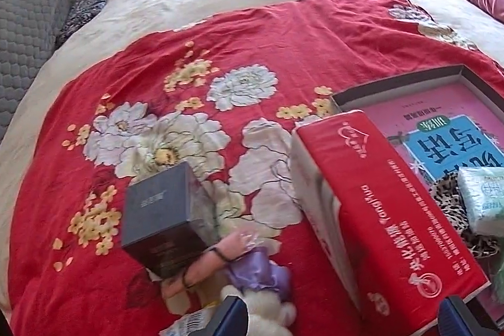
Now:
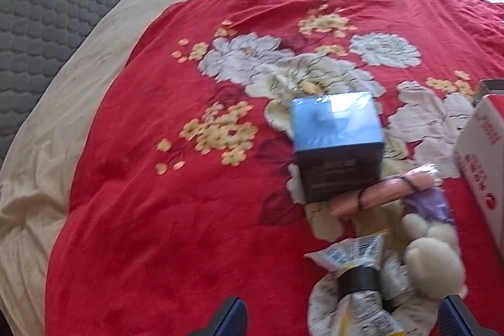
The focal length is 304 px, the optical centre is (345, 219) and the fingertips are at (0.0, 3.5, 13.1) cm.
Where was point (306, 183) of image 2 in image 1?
[150, 266]
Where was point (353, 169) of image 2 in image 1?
[177, 248]
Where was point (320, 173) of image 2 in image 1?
[153, 257]
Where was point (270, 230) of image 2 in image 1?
[134, 312]
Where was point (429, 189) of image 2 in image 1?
[243, 256]
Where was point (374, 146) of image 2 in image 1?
[182, 226]
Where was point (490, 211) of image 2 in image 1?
[331, 258]
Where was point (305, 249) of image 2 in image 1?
[160, 326]
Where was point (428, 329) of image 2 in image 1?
out of view
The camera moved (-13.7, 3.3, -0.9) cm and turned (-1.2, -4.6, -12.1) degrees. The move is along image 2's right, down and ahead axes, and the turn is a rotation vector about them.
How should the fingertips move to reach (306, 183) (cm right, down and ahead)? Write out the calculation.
In image 1: (150, 266)
Lens distortion: too large to triangulate
Depth by eye ≈ 26.7 cm
Right of the camera = (x − centre x) × depth / focal length = (306 − 345) × 26.7 / 304 = -3.4 cm
Down from the camera = (y − centre y) × depth / focal length = (183 − 219) × 26.7 / 304 = -3.2 cm
From the fingertips = (right, down, depth) − fingertips = (-3.4, -3.2, 26.7) − (0.0, 3.5, 13.1) = (-3.4, -6.7, 13.6) cm
Between the fingers? no
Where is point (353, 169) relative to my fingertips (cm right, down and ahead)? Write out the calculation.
In image 1: (177, 248)
Lens distortion: too large to triangulate
Depth by eye ≈ 25.9 cm
Right of the camera = (x − centre x) × depth / focal length = (353 − 345) × 25.9 / 304 = 0.7 cm
Down from the camera = (y − centre y) × depth / focal length = (169 − 219) × 25.9 / 304 = -4.3 cm
From the fingertips = (right, down, depth) − fingertips = (0.7, -4.3, 25.9) − (0.0, 3.5, 13.1) = (0.7, -7.8, 12.8) cm
Between the fingers? no
